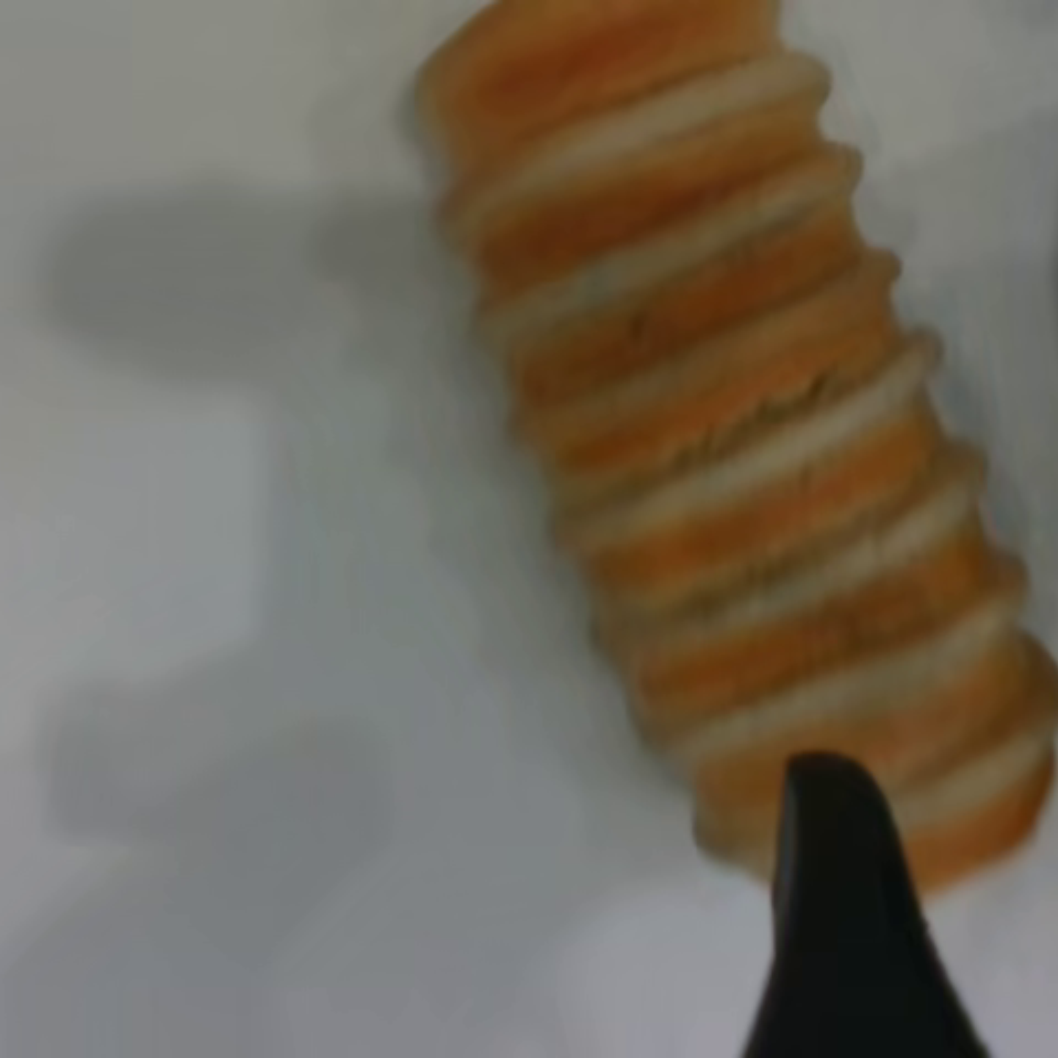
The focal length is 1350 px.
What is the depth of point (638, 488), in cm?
19.9
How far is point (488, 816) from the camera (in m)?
0.240
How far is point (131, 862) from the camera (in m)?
0.231
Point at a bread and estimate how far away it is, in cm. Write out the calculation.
Pixel: (763, 490)
Edge pixels: (553, 508), (939, 357)
Apparent size = sqrt((939 - 553)**2 + (508 - 357)**2) = 414 px
Real size ~ 6.5 cm
Depth = focal length * real size / apparent size = 1350 * 6.5 / 414 = 21.2 cm
